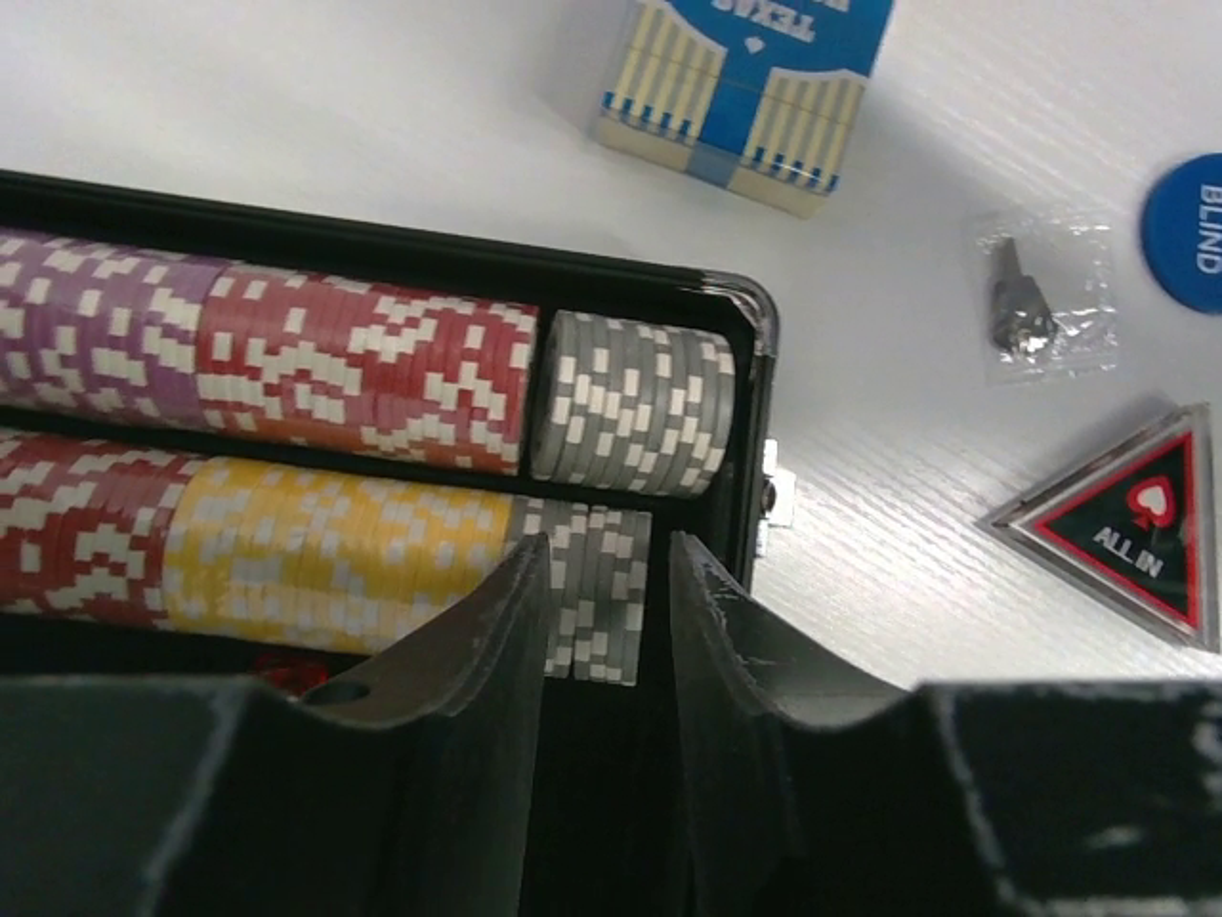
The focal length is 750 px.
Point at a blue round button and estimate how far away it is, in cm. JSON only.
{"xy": [1180, 220], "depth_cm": 22.0}
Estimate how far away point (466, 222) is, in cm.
20.5
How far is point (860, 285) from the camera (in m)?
0.213
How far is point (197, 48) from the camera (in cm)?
20.2
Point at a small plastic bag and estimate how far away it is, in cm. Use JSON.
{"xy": [1041, 258], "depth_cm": 21.8}
